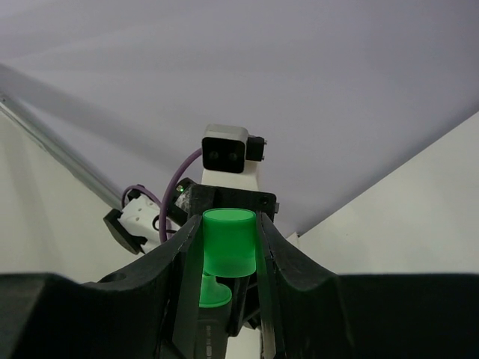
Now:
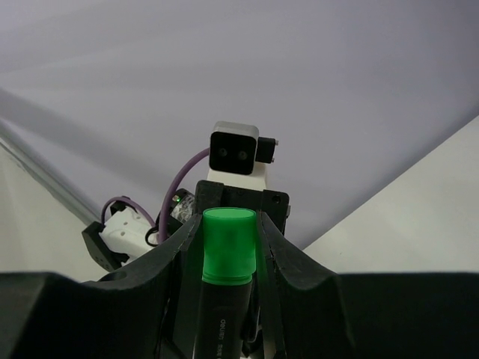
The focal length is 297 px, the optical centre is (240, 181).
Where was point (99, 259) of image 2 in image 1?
[121, 242]
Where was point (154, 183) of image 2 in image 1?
[168, 168]
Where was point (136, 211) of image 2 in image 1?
[149, 198]
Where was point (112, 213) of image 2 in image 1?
[129, 200]
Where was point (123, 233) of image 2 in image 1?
[137, 219]
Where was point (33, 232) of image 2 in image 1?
[56, 212]
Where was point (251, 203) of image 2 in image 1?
moved
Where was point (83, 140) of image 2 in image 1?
[100, 126]
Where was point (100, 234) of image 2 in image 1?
[119, 220]
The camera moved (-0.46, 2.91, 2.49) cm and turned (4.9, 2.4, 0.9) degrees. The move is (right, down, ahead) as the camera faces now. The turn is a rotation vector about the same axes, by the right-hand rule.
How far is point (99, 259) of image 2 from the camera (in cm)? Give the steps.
Same point in image 1: (121, 242)
Lens distortion: small
Corrected for the turn = (121, 242) rotated by (-4.9, -2.4, -0.9) degrees = (105, 272)
Parallax in y = 272 - 259 = 13 px
Pixels from centre = 272 - 181 = 91 px
Depth = (focal length · move down - pixels from centre · move ahead) / parallax = (297 · 2.91 - 91 · 2.49) / 13 = (864.27 - 226.59) / 13 = 637.68 / 13 = 49.1 cm
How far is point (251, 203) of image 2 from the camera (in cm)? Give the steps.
Same point in image 1: it moved, so can't triangulate
Depth by eye ≈ 24.1 cm
